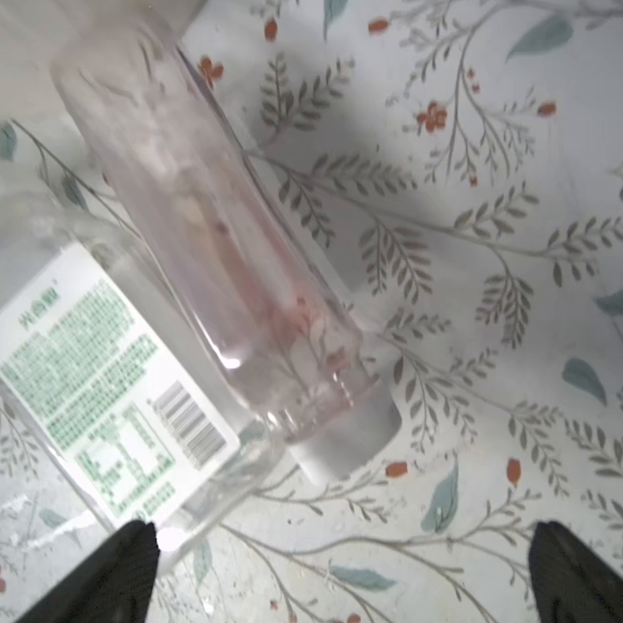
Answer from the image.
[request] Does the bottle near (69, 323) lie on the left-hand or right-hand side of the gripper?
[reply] Left
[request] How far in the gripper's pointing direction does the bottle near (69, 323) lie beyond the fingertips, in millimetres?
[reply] 69 mm
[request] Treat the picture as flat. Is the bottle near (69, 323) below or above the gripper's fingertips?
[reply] Above
